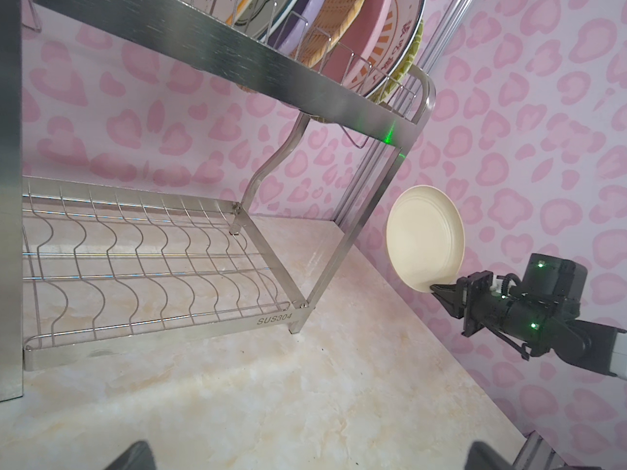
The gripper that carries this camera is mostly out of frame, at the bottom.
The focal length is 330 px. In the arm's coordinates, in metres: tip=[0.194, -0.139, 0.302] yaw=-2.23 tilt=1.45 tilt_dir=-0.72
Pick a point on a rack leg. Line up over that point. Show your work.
Rack leg: pixel (6, 324)
Spot straight below the gripper: below the image
Gap right in the image ≈ -0.179 m
Gap up in the image ≈ 0.156 m
Image right, in the arm's axes = (cos(yaw), sin(yaw)) = (cos(-2.23), sin(-2.23)) = (-0.612, -0.790)
Image up, in the arm's axes = (-sin(yaw), cos(yaw)) = (0.790, -0.612)
Move = gap right × image right + gap up × image up = -0.179 × (-0.612, -0.790) + 0.156 × (0.790, -0.612) = (0.233, 0.046) m
Goal = tip + move = (0.194, -0.139) + (0.233, 0.046) = (0.427, -0.093) m
Distance to move = √(0.233² + 0.046²) = 0.237 m
Lined up already (within 0.02 m)? 0.237 ≥ 0.02, so no
